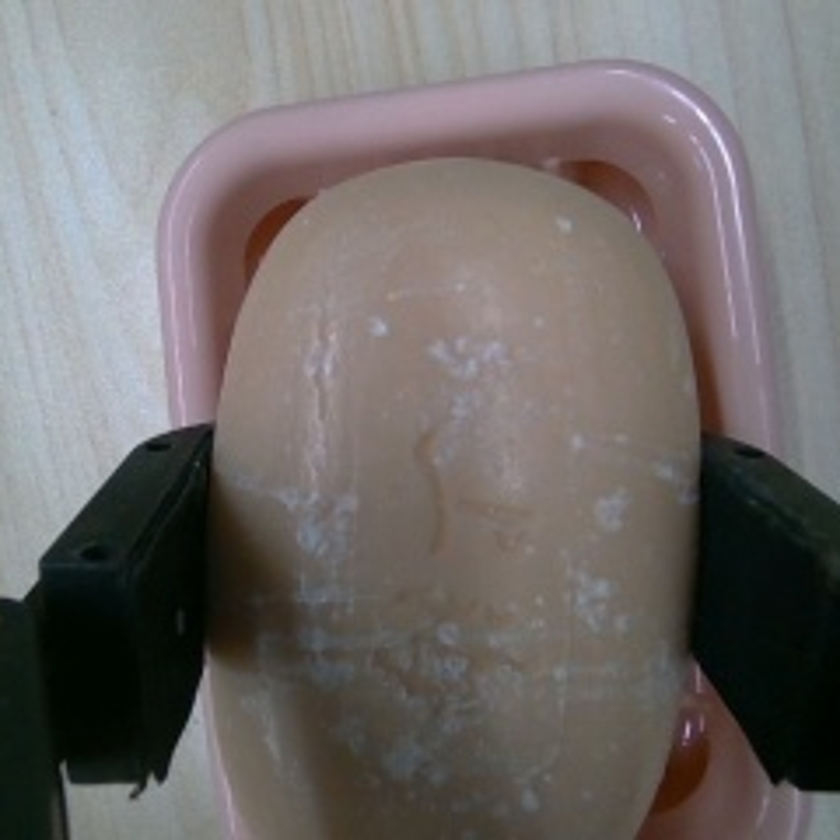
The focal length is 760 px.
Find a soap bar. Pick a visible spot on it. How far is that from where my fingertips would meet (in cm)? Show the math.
Where the fingertips would meet: pixel (426, 463), depth ~ 11.2 cm
Soap bar: pixel (453, 516), depth ~ 7.5 cm
Ahead = object depth - fingertip depth = 7.5 - 11.2 = -3.7 cm
Right of the fingertips ~ 0.0 cm
Down from the fingertips ~ 0.3 cm
Total distance = sqrt(ahead**2 + right**2 + down**2) = sqrt((-3.7)**2 + 0.0**2 + 0.3**2) = 3.7 cm
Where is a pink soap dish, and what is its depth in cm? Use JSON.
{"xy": [607, 124], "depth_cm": 10.5}
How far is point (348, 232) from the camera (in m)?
0.078
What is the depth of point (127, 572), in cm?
6.5
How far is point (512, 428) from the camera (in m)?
0.075
